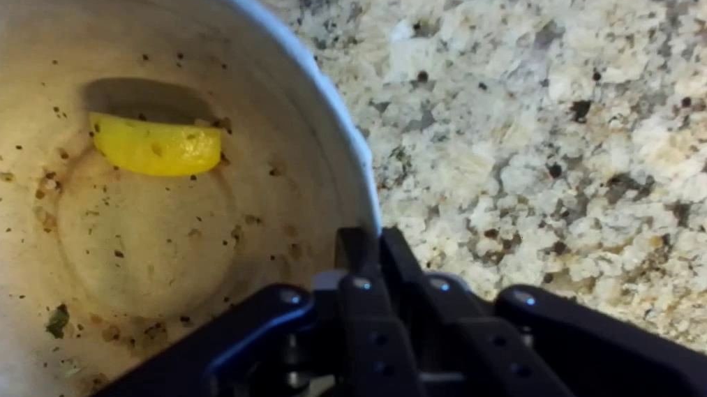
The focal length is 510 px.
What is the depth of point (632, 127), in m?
0.23
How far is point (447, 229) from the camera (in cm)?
24.4
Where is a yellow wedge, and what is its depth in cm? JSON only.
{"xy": [157, 146], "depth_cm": 20.0}
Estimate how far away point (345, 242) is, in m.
0.15
